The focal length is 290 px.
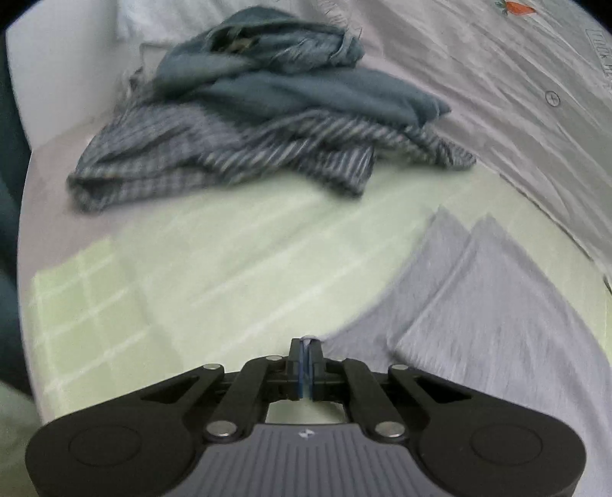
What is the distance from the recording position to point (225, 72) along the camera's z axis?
23.0 cm

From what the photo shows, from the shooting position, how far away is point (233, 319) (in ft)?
0.577

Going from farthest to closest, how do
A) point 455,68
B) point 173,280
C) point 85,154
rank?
point 455,68 → point 85,154 → point 173,280

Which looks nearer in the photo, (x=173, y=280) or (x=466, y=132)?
(x=173, y=280)

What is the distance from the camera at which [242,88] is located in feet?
0.738

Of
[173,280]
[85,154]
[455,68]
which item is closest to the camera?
[173,280]

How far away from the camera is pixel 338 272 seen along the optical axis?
0.210 meters

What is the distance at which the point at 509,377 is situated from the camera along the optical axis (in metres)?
0.178

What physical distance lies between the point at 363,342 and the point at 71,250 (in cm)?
24.5

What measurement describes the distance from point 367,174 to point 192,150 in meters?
0.169

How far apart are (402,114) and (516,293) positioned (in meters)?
0.226

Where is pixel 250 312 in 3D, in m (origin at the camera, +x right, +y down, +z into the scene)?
(-0.035, 0.023, 0.181)

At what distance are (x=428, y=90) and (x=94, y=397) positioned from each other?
1.916 ft

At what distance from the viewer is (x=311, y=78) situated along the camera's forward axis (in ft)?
0.787

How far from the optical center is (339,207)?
25.1cm

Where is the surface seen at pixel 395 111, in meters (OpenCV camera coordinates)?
(0.098, -0.179, 0.263)

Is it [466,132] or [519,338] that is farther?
[466,132]

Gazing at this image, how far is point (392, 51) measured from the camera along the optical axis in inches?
14.47

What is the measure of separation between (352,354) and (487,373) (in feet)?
0.370

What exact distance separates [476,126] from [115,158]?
1.714 feet

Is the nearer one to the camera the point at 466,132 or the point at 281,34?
the point at 281,34

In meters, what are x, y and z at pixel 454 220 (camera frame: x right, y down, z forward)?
(0.162, -0.062, 0.277)

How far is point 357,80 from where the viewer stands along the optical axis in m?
0.254
